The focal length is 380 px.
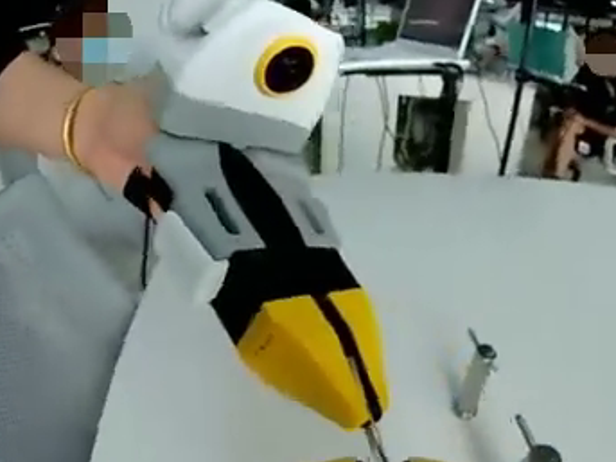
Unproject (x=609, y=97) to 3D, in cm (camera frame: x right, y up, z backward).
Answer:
(169.2, 87.8, -161.1)

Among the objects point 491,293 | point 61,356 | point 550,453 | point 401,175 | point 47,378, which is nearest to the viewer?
point 550,453

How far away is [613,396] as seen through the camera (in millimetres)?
205

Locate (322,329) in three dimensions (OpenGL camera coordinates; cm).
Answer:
(0.4, -3.1, -11.6)

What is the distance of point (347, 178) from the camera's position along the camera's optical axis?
562 mm

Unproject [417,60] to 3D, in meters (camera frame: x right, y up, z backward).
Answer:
(0.170, 0.291, -0.571)

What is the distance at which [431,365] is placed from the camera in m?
0.260

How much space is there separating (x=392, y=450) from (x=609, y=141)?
2.377m

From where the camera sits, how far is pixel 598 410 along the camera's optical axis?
0.198 metres

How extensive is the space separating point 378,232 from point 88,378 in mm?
336

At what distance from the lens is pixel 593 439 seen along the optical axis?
179 millimetres

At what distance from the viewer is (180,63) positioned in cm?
12.7

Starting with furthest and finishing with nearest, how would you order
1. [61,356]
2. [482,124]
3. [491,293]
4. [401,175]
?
[482,124] → [401,175] → [491,293] → [61,356]

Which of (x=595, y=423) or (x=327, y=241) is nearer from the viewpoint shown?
(x=327, y=241)

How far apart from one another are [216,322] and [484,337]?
0.228 meters

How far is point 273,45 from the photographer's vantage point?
0.440ft

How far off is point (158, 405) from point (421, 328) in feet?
0.714

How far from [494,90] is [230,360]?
2023 mm

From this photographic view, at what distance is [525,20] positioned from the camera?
4.623ft

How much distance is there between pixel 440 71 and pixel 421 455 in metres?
0.591

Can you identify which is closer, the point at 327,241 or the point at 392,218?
the point at 327,241

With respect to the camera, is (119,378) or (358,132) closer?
(119,378)

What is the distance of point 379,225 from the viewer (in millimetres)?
442
